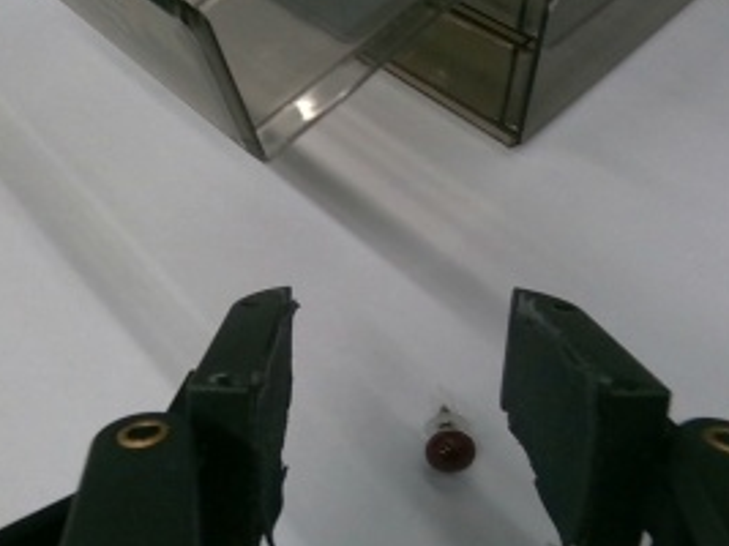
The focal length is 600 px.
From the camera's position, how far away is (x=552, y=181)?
0.590 ft

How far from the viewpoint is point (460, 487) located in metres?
0.136

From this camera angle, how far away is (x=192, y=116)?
20.5cm

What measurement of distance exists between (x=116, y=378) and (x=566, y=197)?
0.137 m

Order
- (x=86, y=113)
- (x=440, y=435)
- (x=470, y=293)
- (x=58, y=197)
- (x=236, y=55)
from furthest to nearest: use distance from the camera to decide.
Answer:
(x=86, y=113)
(x=58, y=197)
(x=470, y=293)
(x=440, y=435)
(x=236, y=55)

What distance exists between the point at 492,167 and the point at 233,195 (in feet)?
0.265

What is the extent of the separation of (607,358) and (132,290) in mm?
135

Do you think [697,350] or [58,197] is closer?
[697,350]

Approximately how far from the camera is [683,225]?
0.555ft

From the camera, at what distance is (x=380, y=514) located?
13.4 cm

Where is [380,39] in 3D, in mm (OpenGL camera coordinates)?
(3, 43, -112)

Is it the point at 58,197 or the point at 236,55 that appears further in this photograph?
the point at 58,197

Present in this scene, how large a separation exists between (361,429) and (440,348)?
3.0cm

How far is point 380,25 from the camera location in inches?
4.32

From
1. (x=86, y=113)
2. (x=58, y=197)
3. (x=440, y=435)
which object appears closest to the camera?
(x=440, y=435)

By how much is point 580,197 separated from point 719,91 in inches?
2.54

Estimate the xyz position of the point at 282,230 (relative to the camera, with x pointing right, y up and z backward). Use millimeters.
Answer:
(-25, 13, -177)

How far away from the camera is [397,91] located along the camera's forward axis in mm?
205

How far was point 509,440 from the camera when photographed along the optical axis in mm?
141

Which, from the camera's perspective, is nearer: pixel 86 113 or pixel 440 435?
pixel 440 435

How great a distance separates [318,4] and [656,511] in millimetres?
86

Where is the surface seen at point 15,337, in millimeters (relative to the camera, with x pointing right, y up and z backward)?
(-99, -18, -163)

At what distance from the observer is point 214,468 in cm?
6.9
